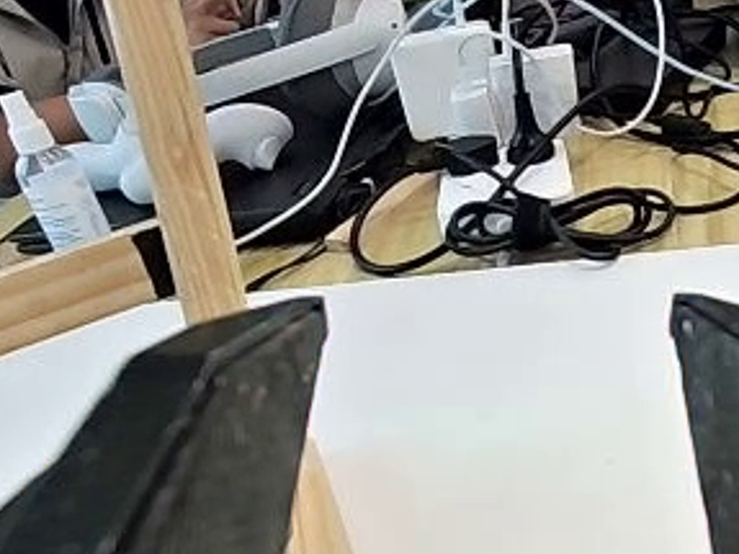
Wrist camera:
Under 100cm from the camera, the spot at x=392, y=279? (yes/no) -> yes
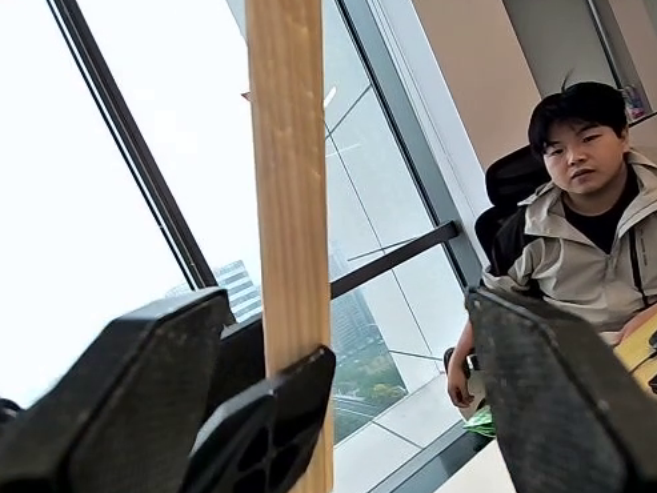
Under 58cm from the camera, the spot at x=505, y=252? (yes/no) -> no
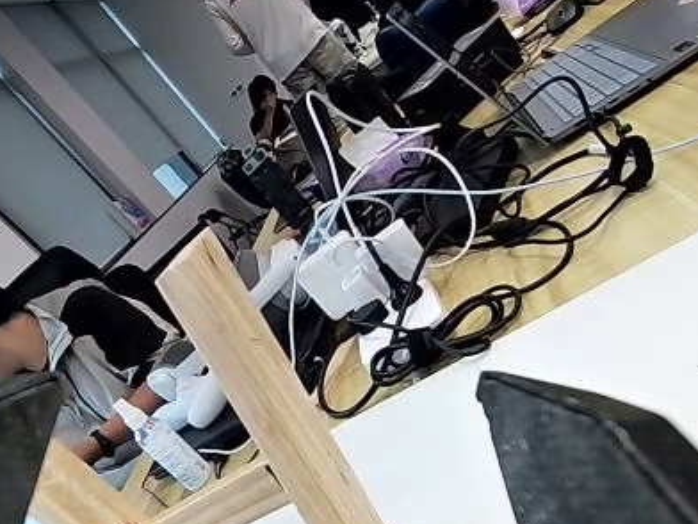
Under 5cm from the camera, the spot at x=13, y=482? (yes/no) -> no
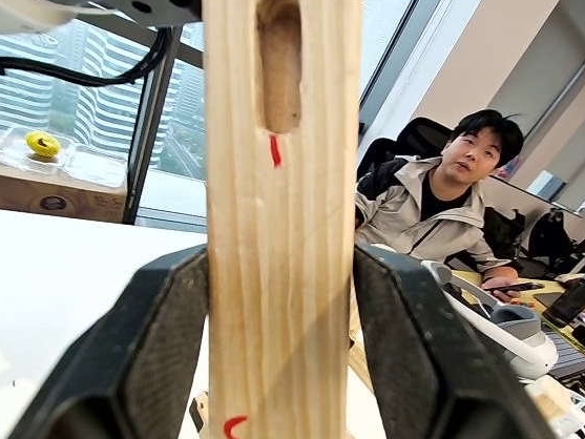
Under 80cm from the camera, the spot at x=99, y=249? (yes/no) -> yes
